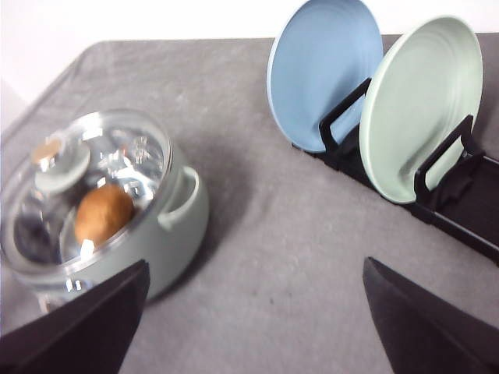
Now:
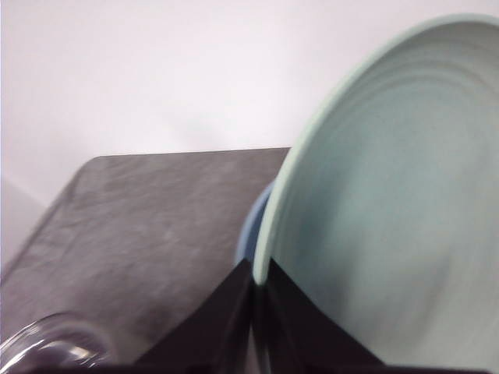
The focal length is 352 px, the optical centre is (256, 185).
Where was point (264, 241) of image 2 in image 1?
moved
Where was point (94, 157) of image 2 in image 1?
[100, 42]
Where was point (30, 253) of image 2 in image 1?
[39, 113]
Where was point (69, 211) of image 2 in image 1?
[77, 82]
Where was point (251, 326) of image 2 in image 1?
on the gripper
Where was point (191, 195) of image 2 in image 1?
[200, 71]
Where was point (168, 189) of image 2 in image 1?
[178, 66]
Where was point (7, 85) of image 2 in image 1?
out of view
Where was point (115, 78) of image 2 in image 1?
out of view
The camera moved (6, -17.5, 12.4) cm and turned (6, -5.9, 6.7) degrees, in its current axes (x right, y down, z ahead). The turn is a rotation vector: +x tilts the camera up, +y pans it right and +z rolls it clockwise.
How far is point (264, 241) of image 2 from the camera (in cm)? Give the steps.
Match in image 1: it moved, so can't triangulate
Depth by eye ≈ 11.0 cm
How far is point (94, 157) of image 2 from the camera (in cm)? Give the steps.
Match in image 1: (100, 42)
Lens distortion: small
Without the rotation = (100, 42) rotated by (-6, 5.9, -6.7) degrees = (134, 104)
Parallax in y = 104 - 157 = -53 px
Pixels from centre = 104 - 185 = -81 px
Depth = (focal length × move down - pixels from centre × move ahead) / parallax = (352 × (-17.5) - (-81) × 12.4) / (-53) = (-6160 - (-1004.4)) / (-53) = -5155.6 / (-53) = 97.3 cm
